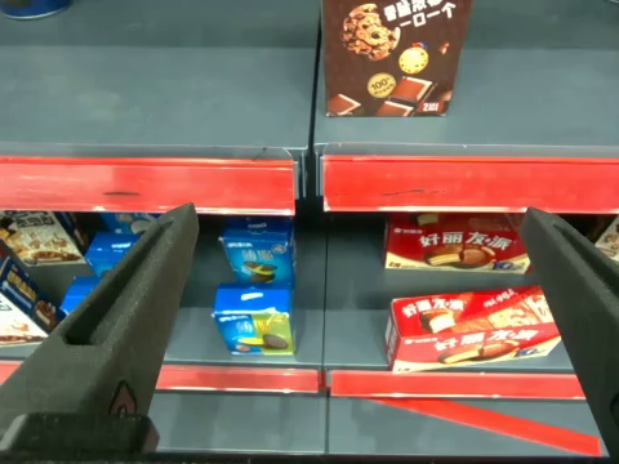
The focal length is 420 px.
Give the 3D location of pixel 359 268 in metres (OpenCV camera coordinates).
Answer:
(0.088, 0.064, 0.740)

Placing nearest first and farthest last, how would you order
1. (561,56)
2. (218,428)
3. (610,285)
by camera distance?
(610,285) → (561,56) → (218,428)

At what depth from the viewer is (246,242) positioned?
609mm

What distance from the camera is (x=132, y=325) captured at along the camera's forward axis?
84mm

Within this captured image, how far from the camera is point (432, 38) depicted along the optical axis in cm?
27.6

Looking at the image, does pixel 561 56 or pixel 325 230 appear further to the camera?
pixel 325 230

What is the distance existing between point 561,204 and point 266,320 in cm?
36.6

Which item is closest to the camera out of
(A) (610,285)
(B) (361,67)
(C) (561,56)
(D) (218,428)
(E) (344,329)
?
(A) (610,285)

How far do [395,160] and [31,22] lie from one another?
0.39 m

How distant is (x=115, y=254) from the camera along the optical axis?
605 millimetres

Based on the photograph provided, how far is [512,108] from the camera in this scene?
12.76 inches

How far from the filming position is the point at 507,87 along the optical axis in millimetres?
340

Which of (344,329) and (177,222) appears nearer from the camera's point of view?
(177,222)

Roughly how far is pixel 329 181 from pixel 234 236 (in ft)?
1.07

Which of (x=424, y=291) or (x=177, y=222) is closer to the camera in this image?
(x=177, y=222)

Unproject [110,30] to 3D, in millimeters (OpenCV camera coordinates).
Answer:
(-190, -194, 414)

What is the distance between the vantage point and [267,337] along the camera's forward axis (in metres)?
0.59

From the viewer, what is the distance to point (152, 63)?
1.233 ft

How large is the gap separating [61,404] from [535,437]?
3.603 feet

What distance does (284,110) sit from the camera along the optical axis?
331mm

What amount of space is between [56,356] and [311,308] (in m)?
0.63

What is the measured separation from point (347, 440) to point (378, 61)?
71.9 cm

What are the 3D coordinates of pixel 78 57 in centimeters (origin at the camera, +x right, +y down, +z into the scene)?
(-20.5, -15.6, 38.5)
